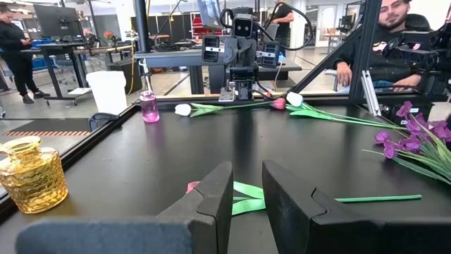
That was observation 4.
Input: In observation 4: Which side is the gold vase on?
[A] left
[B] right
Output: A
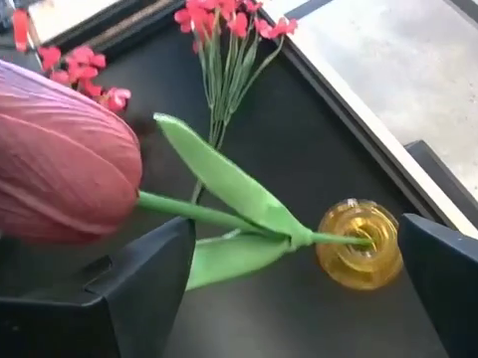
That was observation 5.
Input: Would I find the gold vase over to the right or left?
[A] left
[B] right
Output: B
